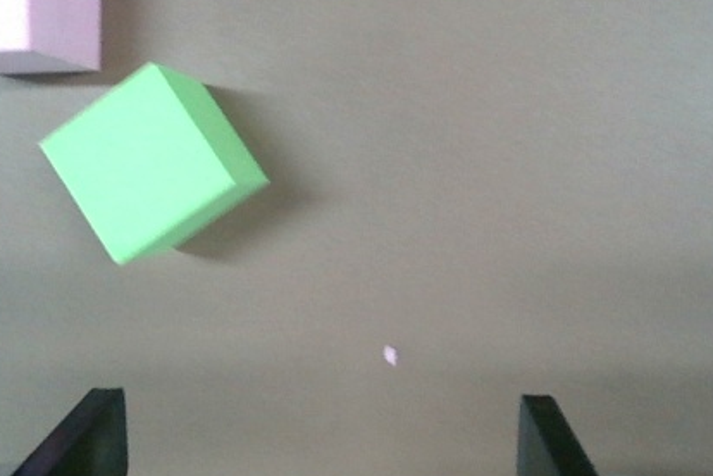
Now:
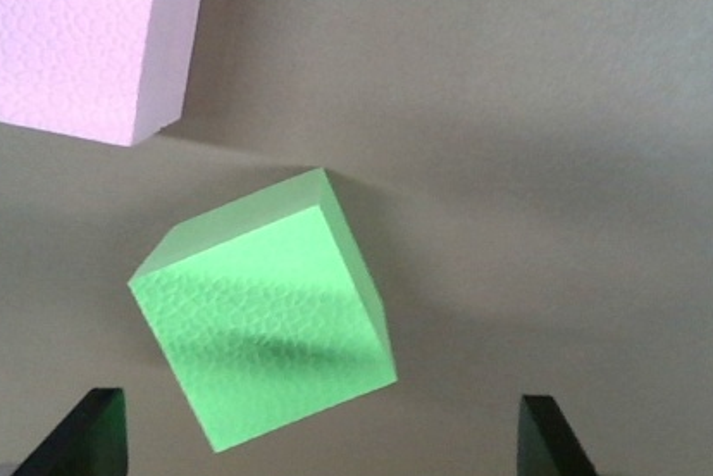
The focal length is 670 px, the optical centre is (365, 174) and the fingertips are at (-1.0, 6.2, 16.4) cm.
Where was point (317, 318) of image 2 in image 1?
[169, 144]
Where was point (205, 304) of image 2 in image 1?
[91, 149]
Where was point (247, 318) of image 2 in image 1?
[122, 155]
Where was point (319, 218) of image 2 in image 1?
[158, 75]
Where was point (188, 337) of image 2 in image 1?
[82, 172]
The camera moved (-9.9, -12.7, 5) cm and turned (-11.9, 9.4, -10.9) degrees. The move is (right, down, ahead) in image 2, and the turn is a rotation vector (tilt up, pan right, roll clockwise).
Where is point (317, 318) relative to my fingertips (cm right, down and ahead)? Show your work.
Match in image 1: (169, 144)
Lens distortion: small
With the camera's turn undone = (169, 144) rotated by (11.9, -9.4, 10.9) degrees = (57, -57)
Parallax in y = -57 - 318 = -375 px
Pixels from centre = -57 - 174 = -231 px
Depth = (focal length · move down - pixels from centre · move ahead) / parallax = (670 · (-12.7) - (-231) · 5) / (-375) = (-8509 - (-1155)) / (-375) = -7354 / (-375) = 19.6 cm
Right of the camera = (x - centre x) · depth / focal length = (317 - 365) · 19.6 / 670 = -1.4 cm
Down from the camera = (y - centre y) · depth / focal length = (318 - 174) · 19.6 / 670 = 4.2 cm
Offset = (right, down, depth) - fingertips = (-1.4, 4.2, 19.6) - (-1.0, 6.2, 16.4) = (-0.4, -2.0, 3.2) cm
Is that point where the fingertips would close? no
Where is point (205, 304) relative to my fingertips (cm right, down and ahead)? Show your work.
Match in image 1: (91, 149)
Lens distortion: small
With the camera's turn undone = (91, 149) rotated by (11.9, -9.4, 10.9) degrees = (-37, -72)
Parallax in y = -72 - 304 = -376 px
Pixels from centre = -72 - 174 = -246 px
Depth = (focal length · move down - pixels from centre · move ahead) / parallax = (670 · (-12.7) - (-246) · 5) / (-376) = (-8509 - (-1230)) / (-376) = -7279 / (-376) = 19.4 cm
Right of the camera = (x - centre x) · depth / focal length = (205 - 365) · 19.4 / 670 = -4.6 cm
Down from the camera = (y - centre y) · depth / focal length = (304 - 174) · 19.4 / 670 = 3.8 cm
Offset = (right, down, depth) - fingertips = (-4.6, 3.8, 19.4) - (-1.0, 6.2, 16.4) = (-3.6, -2.4, 3.0) cm
Is that point where the fingertips would close? no
